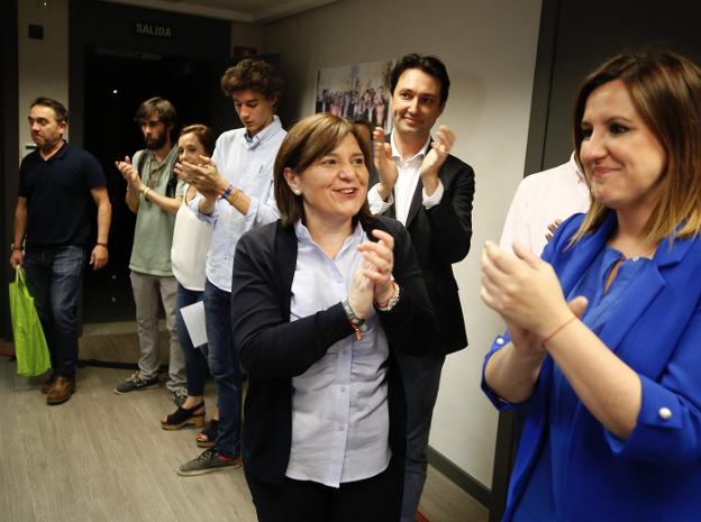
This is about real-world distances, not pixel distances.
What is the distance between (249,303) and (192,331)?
5.46 feet

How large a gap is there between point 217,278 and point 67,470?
3.83 feet

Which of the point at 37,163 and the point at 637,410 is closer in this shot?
the point at 637,410

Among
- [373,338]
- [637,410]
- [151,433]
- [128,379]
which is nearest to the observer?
[637,410]

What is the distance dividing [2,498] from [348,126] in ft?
7.48

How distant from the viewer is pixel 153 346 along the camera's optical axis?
4.00m

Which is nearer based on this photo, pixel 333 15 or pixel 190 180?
pixel 190 180

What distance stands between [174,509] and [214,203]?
1331 mm

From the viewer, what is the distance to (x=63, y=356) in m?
3.77

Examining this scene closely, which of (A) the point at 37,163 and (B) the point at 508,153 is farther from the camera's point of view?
(A) the point at 37,163

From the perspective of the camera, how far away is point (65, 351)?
3.78 m

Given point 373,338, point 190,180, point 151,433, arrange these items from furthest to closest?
point 151,433 > point 190,180 > point 373,338

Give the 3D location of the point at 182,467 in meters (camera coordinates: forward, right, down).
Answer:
(3.00, -0.81, 0.99)

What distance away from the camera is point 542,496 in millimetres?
1057

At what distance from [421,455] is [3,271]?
12.3 feet

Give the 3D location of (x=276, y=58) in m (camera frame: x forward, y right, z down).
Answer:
(4.43, -0.52, -1.44)

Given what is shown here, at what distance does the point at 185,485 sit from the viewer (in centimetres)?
289

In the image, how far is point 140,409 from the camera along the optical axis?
3682 mm

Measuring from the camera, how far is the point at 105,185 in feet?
12.4

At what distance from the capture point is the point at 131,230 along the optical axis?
582 centimetres

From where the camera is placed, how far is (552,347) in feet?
2.88

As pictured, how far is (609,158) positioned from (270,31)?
4576mm

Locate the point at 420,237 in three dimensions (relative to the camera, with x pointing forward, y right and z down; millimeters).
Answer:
(2076, 234, -79)
